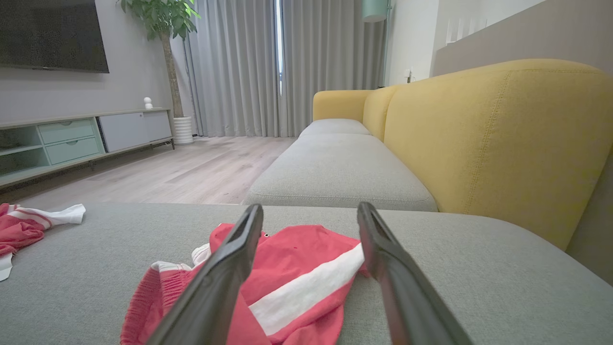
### How far back from the lens is point (195, 196) (centimeters)?
151 centimeters

### How far from the camera would you say the yellow backrest located at (502, 139) is (centimeters)?
50 centimeters

### Less than 600 centimeters between the lens and point (341, 15)? (Y/N)
Y

### How far from the camera would you say point (305, 112) is (centimeters)?
361 centimeters

### Give me the range from the camera to point (343, 105). Measure in centimeters.
269 centimeters

### What's the distance between point (199, 44) and the yellow backrest located at (502, 139) (centimeters)?
411 centimeters

